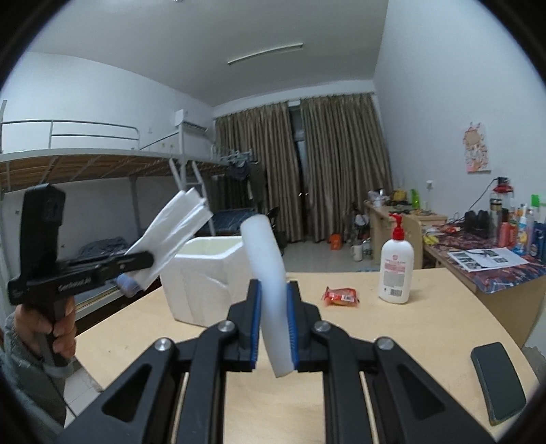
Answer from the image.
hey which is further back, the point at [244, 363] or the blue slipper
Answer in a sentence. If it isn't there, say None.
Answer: None
Tell me if the point at [298, 236] is nearer to the camera than 100 inches.
Answer: No
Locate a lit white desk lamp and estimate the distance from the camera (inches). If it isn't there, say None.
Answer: None
farther from camera: the point at [420, 318] than the small red snack packet? If it isn't there, say None.
Answer: No
